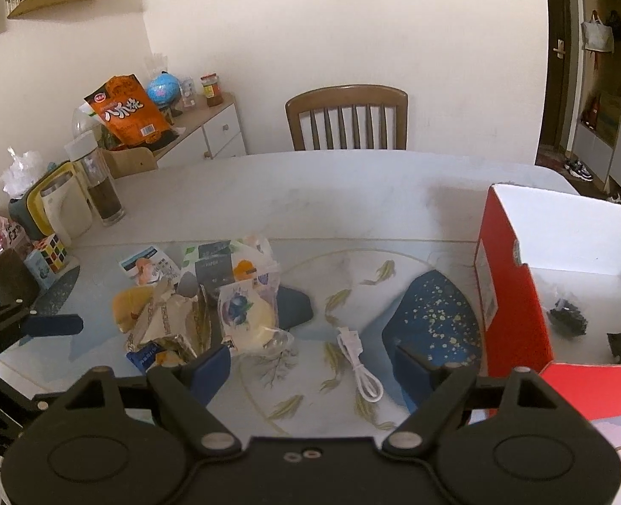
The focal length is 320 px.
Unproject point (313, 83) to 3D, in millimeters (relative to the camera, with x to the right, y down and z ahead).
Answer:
(12, -672, 1129)

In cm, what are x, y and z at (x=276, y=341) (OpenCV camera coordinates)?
(-3.2, 8.4, 29.0)

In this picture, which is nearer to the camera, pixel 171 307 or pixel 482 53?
pixel 171 307

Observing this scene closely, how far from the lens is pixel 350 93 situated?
1.069m

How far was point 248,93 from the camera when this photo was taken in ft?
3.929

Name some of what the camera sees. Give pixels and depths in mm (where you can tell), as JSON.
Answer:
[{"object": "dark blue speckled mat", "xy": [430, 321], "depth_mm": 303}, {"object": "wooden chair", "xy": [348, 97], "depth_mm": 1082}, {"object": "jug", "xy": [67, 210], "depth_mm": 524}, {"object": "bottle", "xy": [101, 180], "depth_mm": 529}, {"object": "open red shoebox", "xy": [516, 308], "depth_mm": 204}, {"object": "white coiled cable", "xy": [353, 358]}]

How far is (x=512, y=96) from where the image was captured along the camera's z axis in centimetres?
97.0

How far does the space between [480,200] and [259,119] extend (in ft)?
3.497

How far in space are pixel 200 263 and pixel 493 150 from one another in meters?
1.290

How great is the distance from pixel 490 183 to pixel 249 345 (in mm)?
481

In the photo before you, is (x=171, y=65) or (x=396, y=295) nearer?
(x=396, y=295)

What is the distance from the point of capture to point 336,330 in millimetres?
313

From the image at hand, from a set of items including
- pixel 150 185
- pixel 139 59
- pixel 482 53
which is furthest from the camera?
pixel 139 59

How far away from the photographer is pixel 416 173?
53.9 centimetres

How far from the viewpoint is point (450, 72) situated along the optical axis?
986mm

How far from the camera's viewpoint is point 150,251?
448 millimetres

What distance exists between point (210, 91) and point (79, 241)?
85.5 cm

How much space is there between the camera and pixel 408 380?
0.358 ft
